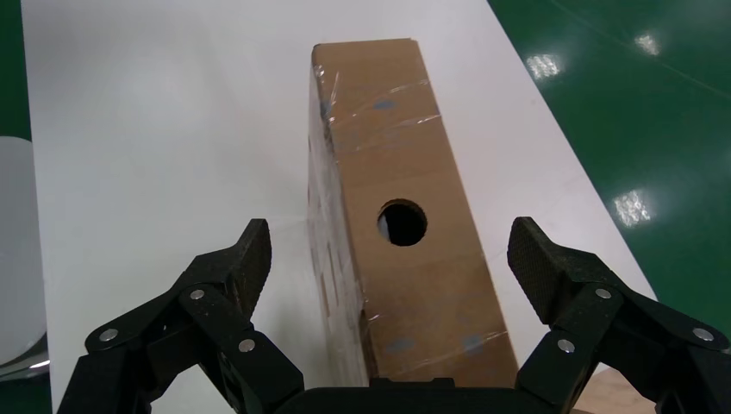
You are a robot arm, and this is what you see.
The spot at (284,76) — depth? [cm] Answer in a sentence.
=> It's roughly 42.2 centimetres from the lens.
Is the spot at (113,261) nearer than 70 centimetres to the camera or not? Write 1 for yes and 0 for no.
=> 1
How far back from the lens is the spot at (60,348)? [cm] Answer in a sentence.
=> The camera is 30.9 centimetres from the spot at (60,348).
